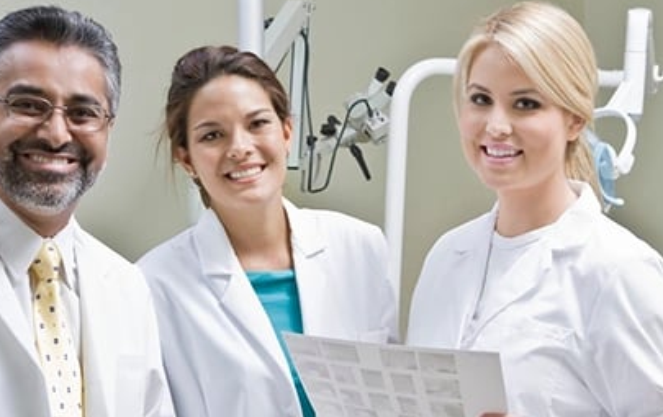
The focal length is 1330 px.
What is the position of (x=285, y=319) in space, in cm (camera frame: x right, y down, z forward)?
(-7, 17, 203)

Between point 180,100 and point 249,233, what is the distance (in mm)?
232

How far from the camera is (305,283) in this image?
2.02m

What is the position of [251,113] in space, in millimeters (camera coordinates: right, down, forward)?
(-119, -141, 1969)

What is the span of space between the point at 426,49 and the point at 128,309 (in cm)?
213

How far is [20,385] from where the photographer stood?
5.19 feet

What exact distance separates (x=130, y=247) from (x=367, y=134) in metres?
0.75

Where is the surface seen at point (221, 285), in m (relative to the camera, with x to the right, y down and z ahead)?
(-0.16, 0.12, 2.00)

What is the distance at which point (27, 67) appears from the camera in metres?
1.60

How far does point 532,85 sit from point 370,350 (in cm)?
42

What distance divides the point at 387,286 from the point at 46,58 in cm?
73

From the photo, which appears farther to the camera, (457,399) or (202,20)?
(202,20)

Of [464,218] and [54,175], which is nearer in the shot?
[54,175]

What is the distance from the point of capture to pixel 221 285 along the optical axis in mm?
1996

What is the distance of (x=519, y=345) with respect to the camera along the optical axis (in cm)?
171

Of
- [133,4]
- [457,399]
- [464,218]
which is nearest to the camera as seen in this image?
[457,399]

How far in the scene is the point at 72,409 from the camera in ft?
5.42

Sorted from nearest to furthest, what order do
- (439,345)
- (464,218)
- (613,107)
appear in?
(439,345), (613,107), (464,218)

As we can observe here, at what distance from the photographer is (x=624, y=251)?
1.70 metres

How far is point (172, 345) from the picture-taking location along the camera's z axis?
77.1 inches

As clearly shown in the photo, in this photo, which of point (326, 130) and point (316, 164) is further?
point (316, 164)

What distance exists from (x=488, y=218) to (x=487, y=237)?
0.04 m

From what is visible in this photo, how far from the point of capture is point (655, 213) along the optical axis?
12.7 feet
